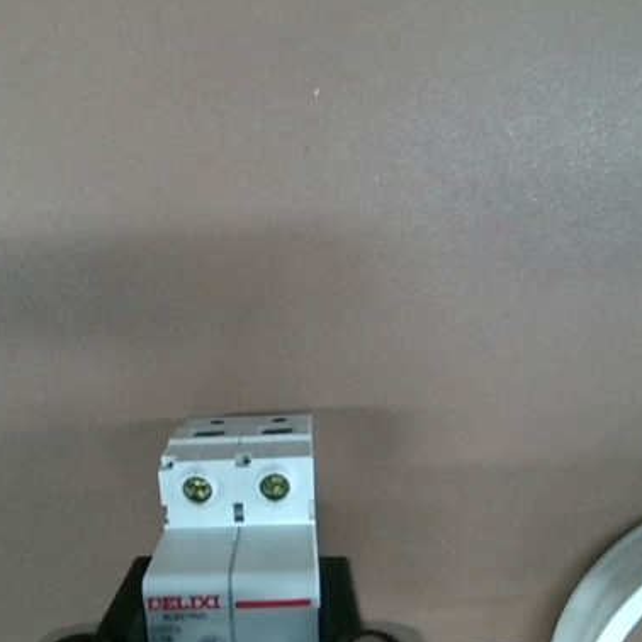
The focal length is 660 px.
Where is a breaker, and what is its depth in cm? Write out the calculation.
Pixel: (231, 586)
Edge pixels: (143, 588), (317, 579)
Size in the image = √((317 − 143)² + (588 − 579)²) = 174 px
Actual size ≈ 3.6 cm
Depth = focal length × actual size / size in the image = 660 × 3.6 / 174 = 13.7 cm
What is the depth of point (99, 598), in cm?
20.2
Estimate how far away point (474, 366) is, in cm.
18.3
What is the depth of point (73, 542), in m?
0.199
